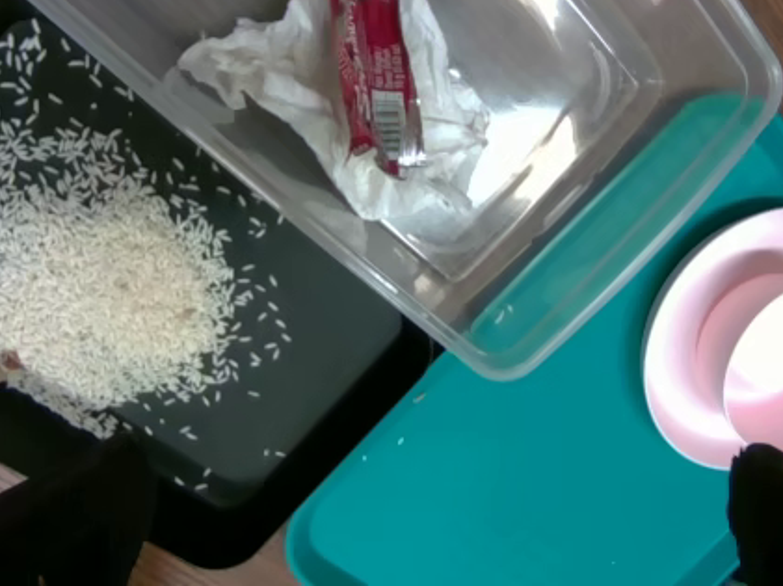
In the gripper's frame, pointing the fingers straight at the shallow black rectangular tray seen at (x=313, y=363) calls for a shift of 78mm left and 142mm down.
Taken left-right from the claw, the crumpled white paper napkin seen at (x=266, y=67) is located 78mm left.
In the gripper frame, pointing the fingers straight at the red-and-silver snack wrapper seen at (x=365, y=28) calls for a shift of 36mm left and 44mm up.
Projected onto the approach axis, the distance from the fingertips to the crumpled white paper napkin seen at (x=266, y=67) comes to 201mm.
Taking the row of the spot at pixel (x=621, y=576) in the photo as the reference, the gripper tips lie above it.
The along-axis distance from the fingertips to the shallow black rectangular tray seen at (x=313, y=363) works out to 219mm.
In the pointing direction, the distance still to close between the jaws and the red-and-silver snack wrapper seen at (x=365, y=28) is 215mm.
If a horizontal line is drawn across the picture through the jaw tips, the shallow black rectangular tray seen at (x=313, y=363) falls above it.
